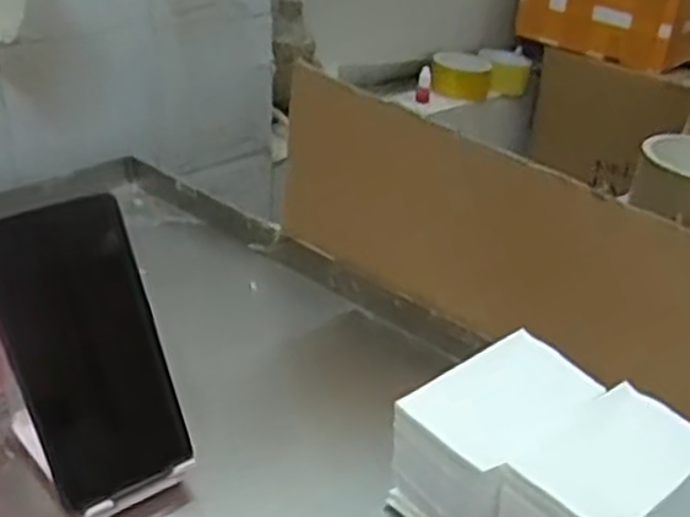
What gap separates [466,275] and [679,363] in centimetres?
16.3

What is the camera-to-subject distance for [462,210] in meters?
0.592

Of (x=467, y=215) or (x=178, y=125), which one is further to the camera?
(x=178, y=125)

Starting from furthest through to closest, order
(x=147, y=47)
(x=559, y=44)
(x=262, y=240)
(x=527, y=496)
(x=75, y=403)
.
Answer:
1. (x=559, y=44)
2. (x=147, y=47)
3. (x=262, y=240)
4. (x=75, y=403)
5. (x=527, y=496)

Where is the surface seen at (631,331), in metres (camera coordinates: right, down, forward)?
(0.186, 0.047, 0.533)

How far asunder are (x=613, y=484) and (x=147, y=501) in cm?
26.8

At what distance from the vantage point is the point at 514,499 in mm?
417

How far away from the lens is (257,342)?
0.676 m

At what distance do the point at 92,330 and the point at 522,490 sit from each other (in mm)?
290

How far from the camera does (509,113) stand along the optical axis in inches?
54.00

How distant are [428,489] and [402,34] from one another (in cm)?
108.9

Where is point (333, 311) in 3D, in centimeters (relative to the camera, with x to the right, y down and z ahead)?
(-0.8, 4.4, 69.7)

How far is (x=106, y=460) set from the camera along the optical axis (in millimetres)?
541

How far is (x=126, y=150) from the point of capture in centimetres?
85.2

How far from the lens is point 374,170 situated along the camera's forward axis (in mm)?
634

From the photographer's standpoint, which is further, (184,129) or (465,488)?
(184,129)

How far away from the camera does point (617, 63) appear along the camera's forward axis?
1.246m

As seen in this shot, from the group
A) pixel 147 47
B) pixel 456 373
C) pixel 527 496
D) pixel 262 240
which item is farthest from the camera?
pixel 147 47

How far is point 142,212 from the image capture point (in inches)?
32.38

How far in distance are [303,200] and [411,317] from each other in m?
0.134

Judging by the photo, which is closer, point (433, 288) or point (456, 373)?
point (456, 373)

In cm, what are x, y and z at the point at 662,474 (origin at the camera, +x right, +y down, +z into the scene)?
(16.2, 11.0, 41.0)
